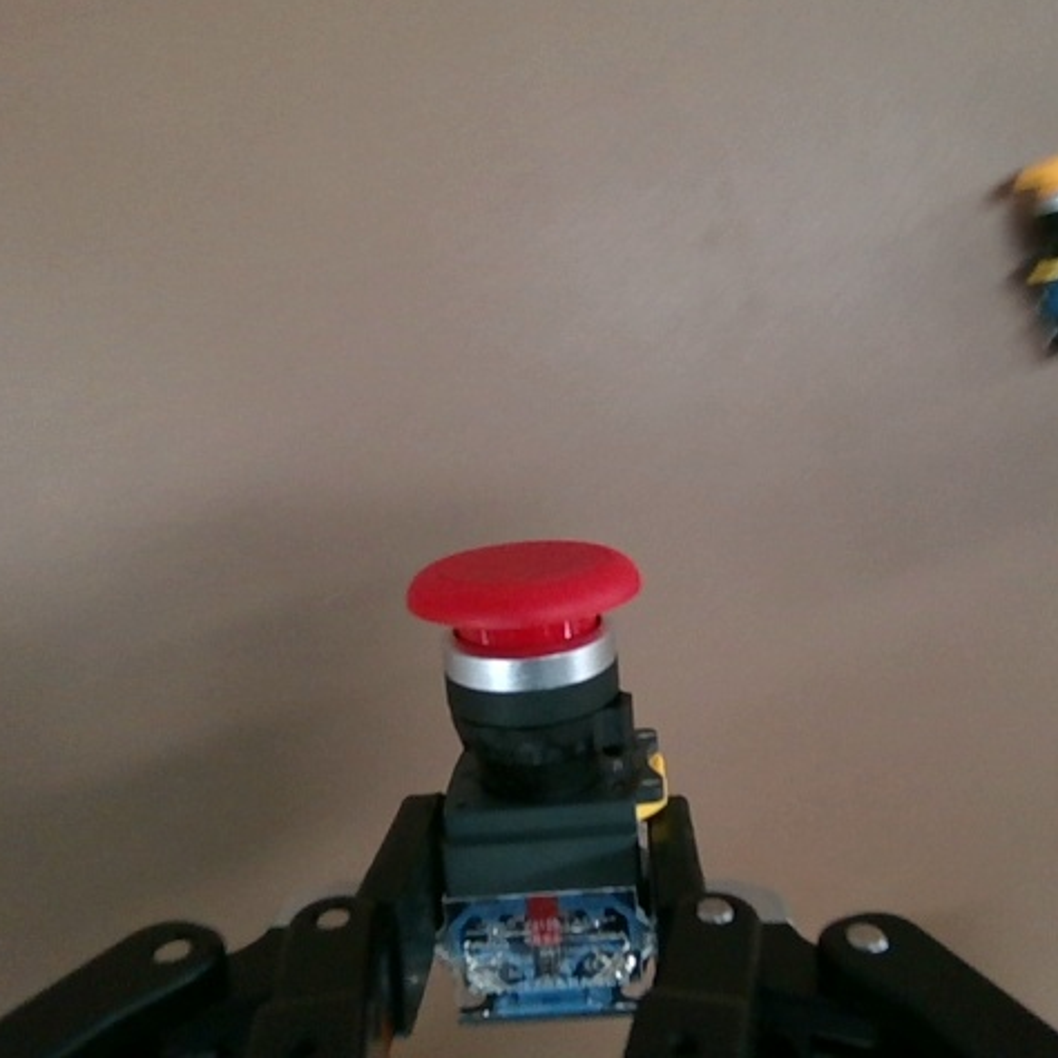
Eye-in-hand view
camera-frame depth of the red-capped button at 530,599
13.4 cm
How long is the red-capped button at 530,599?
3.5 cm
